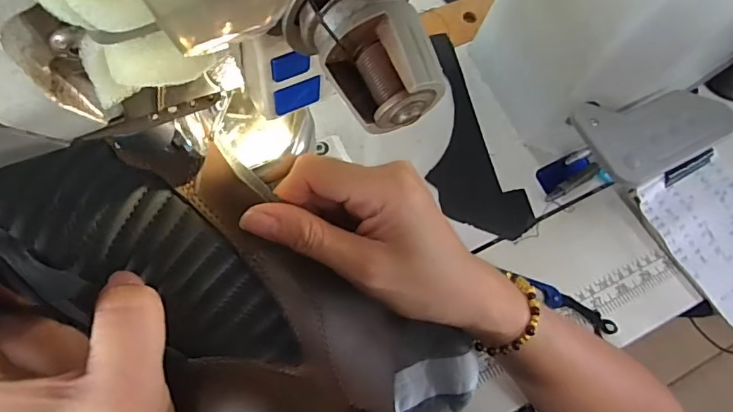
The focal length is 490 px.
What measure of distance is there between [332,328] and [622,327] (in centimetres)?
26.6

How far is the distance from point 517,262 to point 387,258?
238 mm

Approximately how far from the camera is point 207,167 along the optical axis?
0.218 meters

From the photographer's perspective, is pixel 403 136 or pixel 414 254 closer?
pixel 414 254

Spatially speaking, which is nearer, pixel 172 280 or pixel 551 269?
pixel 172 280

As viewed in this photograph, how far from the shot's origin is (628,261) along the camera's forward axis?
16.89 inches

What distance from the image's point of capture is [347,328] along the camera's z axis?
258mm

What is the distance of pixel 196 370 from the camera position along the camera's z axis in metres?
0.177

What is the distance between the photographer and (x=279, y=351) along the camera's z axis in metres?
0.193

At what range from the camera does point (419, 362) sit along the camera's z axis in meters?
0.295

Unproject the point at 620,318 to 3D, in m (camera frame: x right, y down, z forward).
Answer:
(0.205, 0.091, 0.397)

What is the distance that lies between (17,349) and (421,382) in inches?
8.12

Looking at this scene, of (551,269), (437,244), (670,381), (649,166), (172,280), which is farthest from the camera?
(670,381)

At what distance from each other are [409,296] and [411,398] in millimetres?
101

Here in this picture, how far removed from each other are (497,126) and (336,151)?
0.510ft

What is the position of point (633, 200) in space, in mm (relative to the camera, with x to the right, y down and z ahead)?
(237, -5, 436)

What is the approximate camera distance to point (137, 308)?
145 mm

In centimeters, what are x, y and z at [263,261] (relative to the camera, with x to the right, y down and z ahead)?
(-4.7, 2.5, 22.3)

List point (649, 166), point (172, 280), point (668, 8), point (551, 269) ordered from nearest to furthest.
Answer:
point (172, 280), point (668, 8), point (649, 166), point (551, 269)

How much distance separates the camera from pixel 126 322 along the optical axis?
143 millimetres

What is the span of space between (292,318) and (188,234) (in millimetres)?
60

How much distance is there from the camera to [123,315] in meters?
0.143

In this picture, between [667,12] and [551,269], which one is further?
[551,269]
